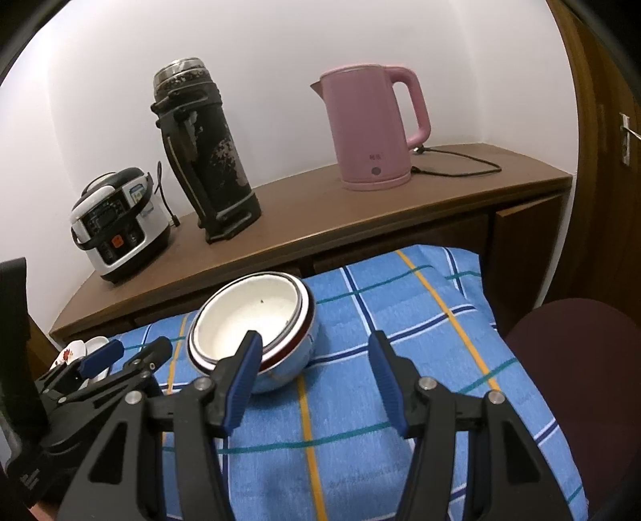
**Question:** Estimate, in the real 3D scene, the distance from the spot at pixel (186, 357) to the spot at pixel (155, 246). (in millimetres)
**Answer:** About 285 mm.

**Question:** Estimate, in the real 3D scene, the distance from the spot at pixel (439, 395) to the spot at pixel (289, 168). (in millimetres)
**Answer:** About 680 mm.

**Question:** Estimate, in the real 3D scene, the distance from the spot at pixel (299, 359) to the spot at pixel (462, 310). (in millimetres)
**Answer:** About 171 mm.

**Question:** is the spot at pixel (289, 168) nearer to camera compared to the spot at pixel (186, 357)
**Answer:** No

**Question:** Depth of the spot at pixel (155, 246) from the viewer (millimetres)?
**Answer:** The camera is 430 mm from the spot at pixel (155, 246).

